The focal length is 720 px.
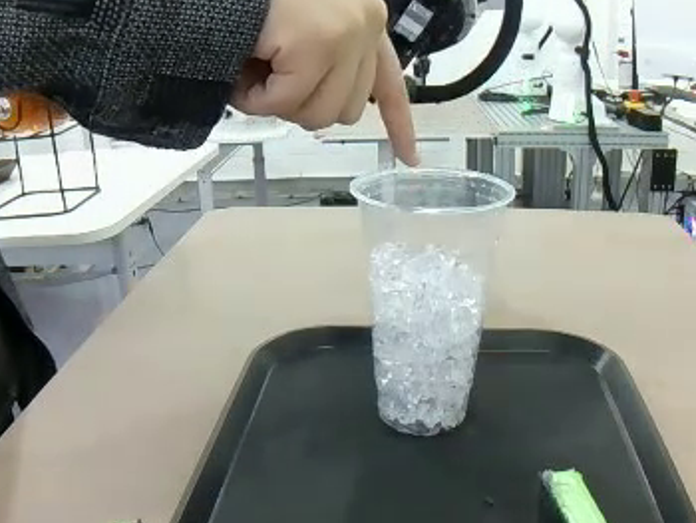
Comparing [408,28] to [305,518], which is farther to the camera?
[408,28]

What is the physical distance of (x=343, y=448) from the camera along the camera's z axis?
1.362 feet

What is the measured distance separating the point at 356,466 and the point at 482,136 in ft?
6.554

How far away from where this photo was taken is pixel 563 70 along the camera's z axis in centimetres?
237.4

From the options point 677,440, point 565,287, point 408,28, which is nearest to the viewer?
point 677,440

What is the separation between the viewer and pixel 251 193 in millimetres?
3716

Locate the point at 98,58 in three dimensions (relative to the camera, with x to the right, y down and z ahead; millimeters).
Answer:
(-100, -83, 272)

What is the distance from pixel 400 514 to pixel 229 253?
1.447ft

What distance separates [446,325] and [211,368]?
0.196 metres

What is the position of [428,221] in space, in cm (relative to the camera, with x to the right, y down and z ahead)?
(4.2, -2.1, 37.2)

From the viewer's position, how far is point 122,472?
391 mm

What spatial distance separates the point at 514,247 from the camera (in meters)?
0.749

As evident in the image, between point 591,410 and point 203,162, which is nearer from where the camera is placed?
point 591,410

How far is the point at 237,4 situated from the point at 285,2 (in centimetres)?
2.3

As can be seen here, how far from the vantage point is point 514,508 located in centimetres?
36.0

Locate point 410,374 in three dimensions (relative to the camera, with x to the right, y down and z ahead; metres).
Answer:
(0.036, 0.065, 0.410)

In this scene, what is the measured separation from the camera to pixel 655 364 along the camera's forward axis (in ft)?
1.661

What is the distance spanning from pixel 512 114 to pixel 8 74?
2.399 m

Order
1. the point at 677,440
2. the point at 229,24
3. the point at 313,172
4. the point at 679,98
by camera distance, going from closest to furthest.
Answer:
the point at 229,24, the point at 677,440, the point at 679,98, the point at 313,172

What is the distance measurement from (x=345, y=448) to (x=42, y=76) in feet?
0.875

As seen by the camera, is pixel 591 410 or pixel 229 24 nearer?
pixel 229 24

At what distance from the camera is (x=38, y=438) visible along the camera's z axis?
0.422 metres

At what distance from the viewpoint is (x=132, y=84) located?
28.2cm
